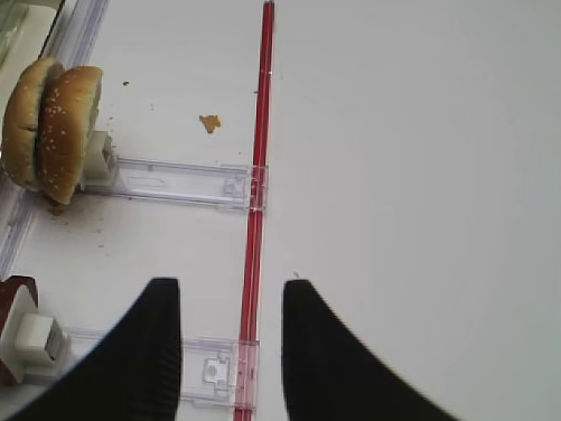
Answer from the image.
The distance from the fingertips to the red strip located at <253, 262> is 26 cm.
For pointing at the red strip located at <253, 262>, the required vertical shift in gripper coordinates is down.
